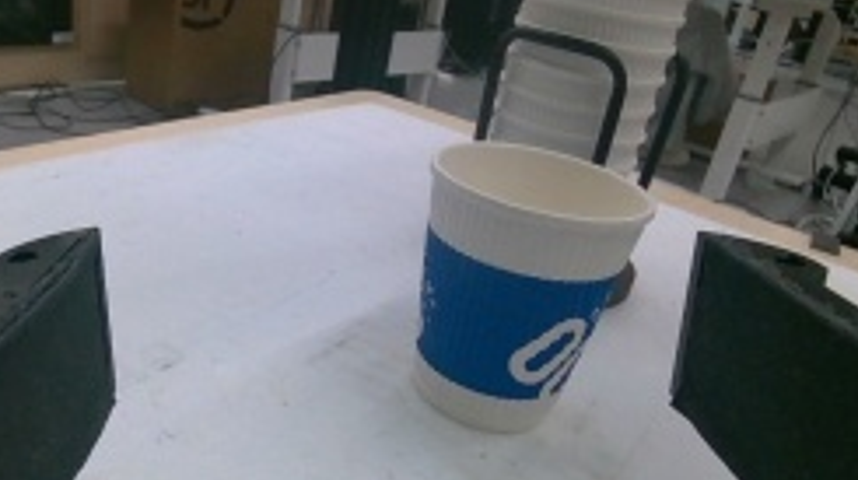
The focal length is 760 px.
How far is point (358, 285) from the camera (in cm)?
37.8
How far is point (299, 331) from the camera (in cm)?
33.1
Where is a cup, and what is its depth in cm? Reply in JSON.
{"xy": [541, 218], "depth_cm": 23.7}
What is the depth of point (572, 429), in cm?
29.6
